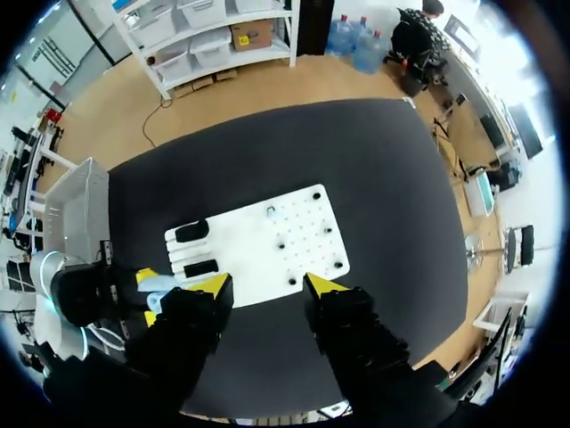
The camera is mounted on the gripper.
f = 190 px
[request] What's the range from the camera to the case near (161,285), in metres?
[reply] 0.142 metres or so.
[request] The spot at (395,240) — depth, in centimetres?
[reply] Approximately 30.1 centimetres.
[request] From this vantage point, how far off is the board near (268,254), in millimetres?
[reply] I'd estimate 295 millimetres.
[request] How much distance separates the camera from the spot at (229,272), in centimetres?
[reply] Maybe 28.9 centimetres.
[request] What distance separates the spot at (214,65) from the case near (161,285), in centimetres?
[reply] About 158.6 centimetres, straight-line.
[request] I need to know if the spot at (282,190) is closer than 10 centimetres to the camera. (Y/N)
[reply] N
